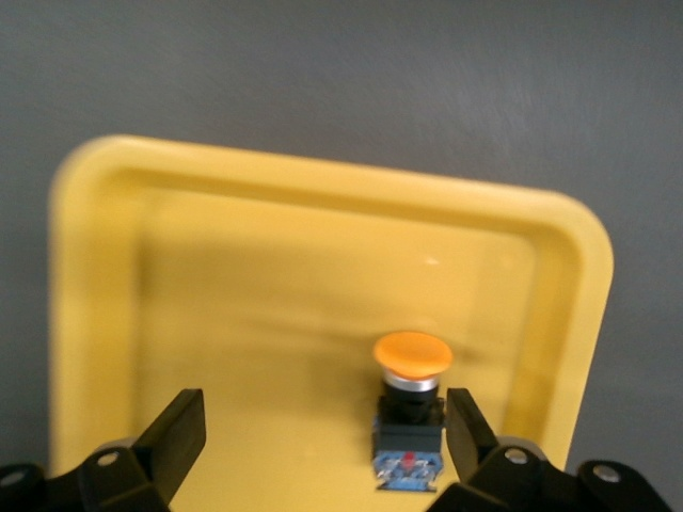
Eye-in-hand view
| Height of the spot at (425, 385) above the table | 1.4 in |
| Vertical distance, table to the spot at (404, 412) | 1.2 in |
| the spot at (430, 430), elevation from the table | 1.3 in |
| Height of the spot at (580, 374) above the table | 1.1 in |
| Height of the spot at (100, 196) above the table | 0.9 in |
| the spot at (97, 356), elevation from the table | 0.9 in |
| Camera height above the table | 8.7 in |
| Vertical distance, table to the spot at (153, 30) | 0.0 in |
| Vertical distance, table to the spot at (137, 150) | 1.1 in |
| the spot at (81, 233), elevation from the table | 1.1 in |
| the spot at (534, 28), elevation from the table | 0.0 in |
